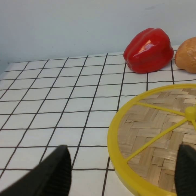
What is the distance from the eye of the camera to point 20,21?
54.3cm

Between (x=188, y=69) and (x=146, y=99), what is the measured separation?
0.123m

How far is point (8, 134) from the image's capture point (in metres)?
0.397

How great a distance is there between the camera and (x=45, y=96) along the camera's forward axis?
0.464m

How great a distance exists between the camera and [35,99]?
465 millimetres

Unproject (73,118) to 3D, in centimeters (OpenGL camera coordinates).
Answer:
(-4.0, -3.4, -39.9)

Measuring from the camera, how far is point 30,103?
0.456 m

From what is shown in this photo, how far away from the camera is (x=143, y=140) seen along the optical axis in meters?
0.290

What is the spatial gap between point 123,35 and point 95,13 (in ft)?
0.248

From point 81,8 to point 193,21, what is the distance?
0.237m

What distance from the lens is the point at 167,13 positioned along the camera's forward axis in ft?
1.650

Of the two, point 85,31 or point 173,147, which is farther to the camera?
point 85,31

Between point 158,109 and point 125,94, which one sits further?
point 125,94

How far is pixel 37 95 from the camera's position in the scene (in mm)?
473

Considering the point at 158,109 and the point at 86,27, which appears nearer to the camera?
the point at 158,109

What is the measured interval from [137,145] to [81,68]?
0.285 m

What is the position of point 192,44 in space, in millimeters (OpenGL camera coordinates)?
(165, 94, -418)

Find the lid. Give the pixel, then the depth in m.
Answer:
(195, 130), 0.278 m
